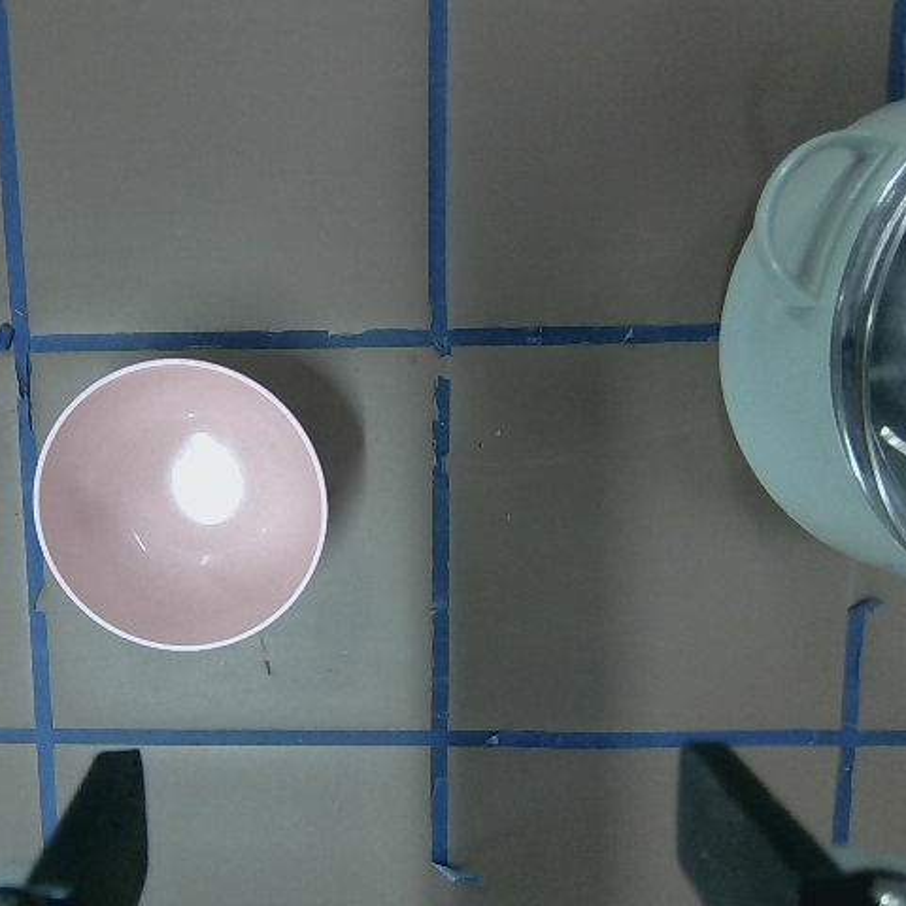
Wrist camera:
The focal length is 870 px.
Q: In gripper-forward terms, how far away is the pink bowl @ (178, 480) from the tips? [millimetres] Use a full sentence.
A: Projected onto the approach axis, the distance from the fingertips to the pink bowl @ (178, 480) comes to 341 millimetres.
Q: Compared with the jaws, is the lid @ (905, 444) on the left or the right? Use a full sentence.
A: Relative to my fingers, the lid @ (905, 444) is on my right.
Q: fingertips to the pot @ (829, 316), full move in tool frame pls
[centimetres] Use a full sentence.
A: It's 18.8 centimetres to the right, 9.3 centimetres up and 20.5 centimetres forward in the gripper's frame.
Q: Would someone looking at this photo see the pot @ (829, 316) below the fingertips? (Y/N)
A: N.
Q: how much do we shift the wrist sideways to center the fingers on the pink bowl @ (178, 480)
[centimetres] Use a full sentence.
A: The sideways correction needed to align the end effector with the pink bowl @ (178, 480) is 10.4 centimetres to the left.
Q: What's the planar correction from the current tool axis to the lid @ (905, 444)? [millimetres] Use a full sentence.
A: The gripper should go 272 millimetres to the right and 34 millimetres up.
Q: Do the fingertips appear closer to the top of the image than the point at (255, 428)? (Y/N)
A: N.
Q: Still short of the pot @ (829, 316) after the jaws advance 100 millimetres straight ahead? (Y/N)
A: Y
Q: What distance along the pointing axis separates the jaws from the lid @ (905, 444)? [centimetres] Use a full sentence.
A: The gripper's remaining advance to be level with the lid @ (905, 444) is 28.0 centimetres.
